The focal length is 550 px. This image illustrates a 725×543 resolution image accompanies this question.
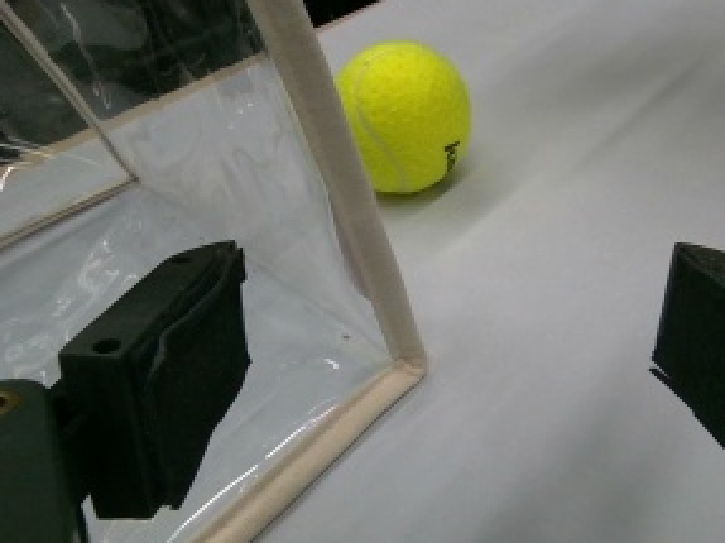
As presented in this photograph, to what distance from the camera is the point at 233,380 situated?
0.315 feet

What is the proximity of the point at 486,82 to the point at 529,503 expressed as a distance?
28.8 cm

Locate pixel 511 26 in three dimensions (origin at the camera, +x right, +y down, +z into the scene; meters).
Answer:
(0.122, -0.200, 0.436)

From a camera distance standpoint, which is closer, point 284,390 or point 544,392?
point 544,392

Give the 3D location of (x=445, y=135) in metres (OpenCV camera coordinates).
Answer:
(0.035, -0.057, 0.226)

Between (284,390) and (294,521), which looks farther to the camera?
(284,390)

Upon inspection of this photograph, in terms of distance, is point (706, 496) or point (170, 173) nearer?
point (706, 496)

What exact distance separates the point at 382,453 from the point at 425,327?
0.05m

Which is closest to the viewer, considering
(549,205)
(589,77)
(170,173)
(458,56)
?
(549,205)

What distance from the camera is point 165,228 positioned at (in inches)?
11.22

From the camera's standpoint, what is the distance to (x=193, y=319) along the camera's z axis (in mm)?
81

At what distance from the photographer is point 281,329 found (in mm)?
204

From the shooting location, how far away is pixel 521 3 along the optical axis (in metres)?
0.48

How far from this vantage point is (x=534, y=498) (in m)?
0.13

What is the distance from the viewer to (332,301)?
0.654 ft

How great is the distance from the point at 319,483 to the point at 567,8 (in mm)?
451

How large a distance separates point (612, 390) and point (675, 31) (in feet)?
1.07

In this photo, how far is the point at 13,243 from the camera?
12.31 inches

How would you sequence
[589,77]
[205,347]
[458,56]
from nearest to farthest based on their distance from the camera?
1. [205,347]
2. [589,77]
3. [458,56]

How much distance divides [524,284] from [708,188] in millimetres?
96

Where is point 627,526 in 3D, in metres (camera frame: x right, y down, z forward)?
(0.062, 0.059, 0.121)

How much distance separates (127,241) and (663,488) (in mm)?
256

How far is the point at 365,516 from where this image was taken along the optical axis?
0.457 ft
